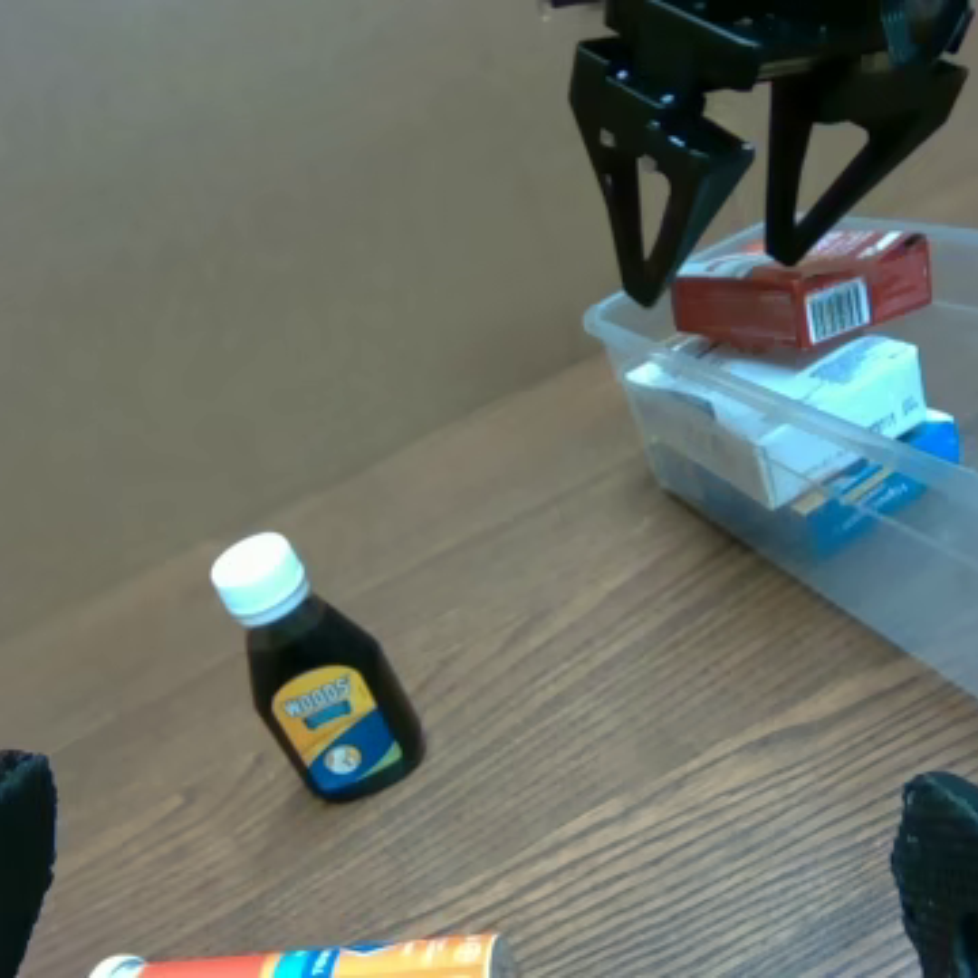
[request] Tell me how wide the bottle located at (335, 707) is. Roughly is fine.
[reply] About 5 cm.
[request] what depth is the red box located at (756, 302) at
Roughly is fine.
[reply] It's 35 cm away.
